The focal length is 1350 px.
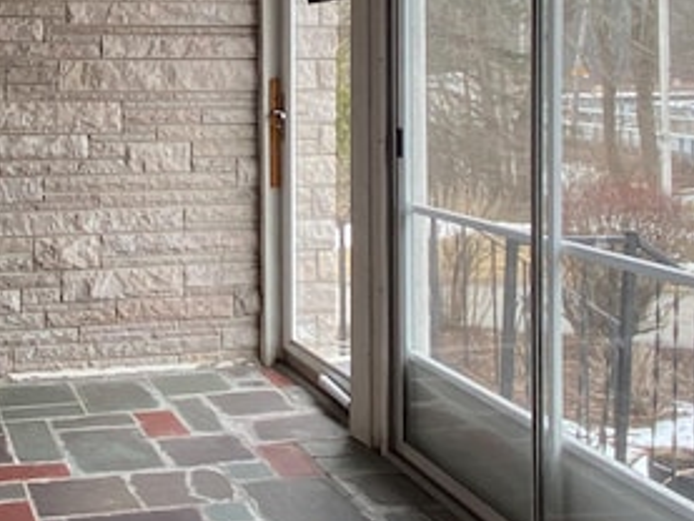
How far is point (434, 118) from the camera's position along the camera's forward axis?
3.88m

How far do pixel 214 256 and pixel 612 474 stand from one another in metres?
2.86

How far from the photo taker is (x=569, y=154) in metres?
3.07

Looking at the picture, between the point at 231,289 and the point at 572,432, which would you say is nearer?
the point at 572,432

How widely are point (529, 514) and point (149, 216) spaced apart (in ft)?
8.44

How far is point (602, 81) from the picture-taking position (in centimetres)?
292

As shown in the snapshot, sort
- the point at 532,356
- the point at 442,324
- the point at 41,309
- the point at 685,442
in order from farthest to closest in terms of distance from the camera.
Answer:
the point at 41,309 > the point at 442,324 > the point at 532,356 > the point at 685,442

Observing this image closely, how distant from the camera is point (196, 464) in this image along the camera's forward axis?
13.8 feet

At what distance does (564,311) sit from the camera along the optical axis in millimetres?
3143

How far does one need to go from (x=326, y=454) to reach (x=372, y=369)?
1.00 ft

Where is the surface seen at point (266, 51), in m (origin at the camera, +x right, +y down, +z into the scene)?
(-0.33, -0.86, 5.48)

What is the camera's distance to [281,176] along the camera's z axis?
18.3 ft

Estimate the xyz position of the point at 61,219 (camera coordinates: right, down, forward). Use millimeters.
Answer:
(-1139, -165, 5350)

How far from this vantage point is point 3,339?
5334mm

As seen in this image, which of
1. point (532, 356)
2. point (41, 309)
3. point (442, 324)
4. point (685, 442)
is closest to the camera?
point (685, 442)

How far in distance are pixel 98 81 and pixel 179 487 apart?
78.8 inches

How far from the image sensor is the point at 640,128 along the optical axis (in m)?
2.79

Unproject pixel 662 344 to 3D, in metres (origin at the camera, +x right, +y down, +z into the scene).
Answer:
(0.64, 0.17, 2.79)

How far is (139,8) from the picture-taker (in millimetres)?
5346

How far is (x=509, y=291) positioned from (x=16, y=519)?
1456 millimetres

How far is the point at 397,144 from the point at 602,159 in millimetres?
1210

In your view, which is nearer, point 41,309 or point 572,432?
point 572,432

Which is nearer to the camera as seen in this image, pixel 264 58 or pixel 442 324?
pixel 442 324
